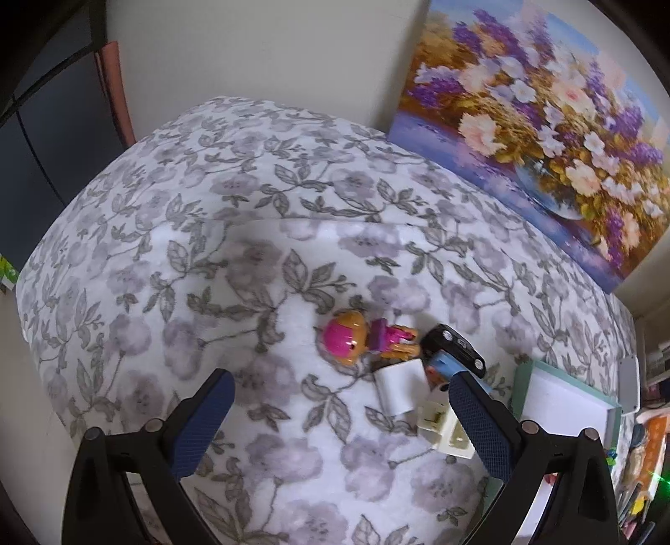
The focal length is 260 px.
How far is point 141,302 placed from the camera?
22.8cm

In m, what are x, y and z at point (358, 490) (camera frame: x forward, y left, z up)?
(0.179, -0.017, -0.172)

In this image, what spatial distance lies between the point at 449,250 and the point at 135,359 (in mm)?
391

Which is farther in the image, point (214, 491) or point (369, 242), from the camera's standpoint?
point (369, 242)

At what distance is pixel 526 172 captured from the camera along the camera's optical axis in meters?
0.32

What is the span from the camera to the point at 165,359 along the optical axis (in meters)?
0.21

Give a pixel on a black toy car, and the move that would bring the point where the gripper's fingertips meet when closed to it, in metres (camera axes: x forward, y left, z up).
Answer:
(454, 343), offset (0.087, -0.106, -0.010)

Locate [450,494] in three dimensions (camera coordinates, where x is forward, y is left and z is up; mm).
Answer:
(179, -110, -197)

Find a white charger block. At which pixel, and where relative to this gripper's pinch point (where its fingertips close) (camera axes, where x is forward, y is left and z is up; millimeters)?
[398,387], offset (72, -50, -43)

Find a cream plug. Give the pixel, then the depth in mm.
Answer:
[443,427], 161 mm

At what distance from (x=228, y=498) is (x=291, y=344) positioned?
0.16 meters

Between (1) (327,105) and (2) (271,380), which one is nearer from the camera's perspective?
(2) (271,380)

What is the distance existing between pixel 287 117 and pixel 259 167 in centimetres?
18.9

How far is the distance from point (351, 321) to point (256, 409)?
11.5cm

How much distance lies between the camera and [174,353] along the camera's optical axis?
212mm

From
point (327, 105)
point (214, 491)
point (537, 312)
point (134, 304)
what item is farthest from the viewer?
point (327, 105)

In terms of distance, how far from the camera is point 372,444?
0.659ft

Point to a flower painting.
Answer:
(544, 125)

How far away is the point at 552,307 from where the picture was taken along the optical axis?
0.958ft

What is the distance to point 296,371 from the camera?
0.733 feet

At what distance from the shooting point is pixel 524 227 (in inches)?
14.26
